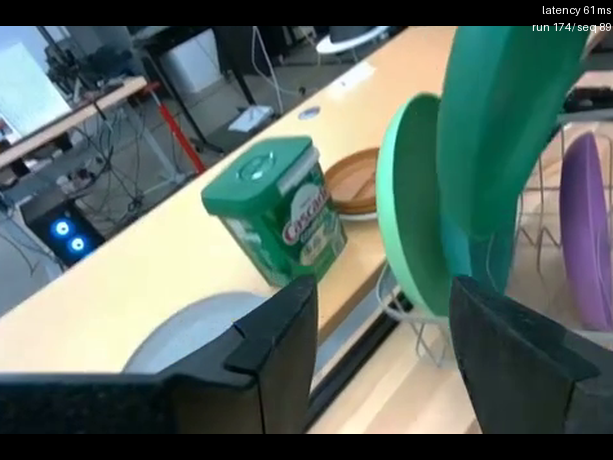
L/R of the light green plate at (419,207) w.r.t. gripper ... Right
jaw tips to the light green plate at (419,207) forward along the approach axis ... 27 cm
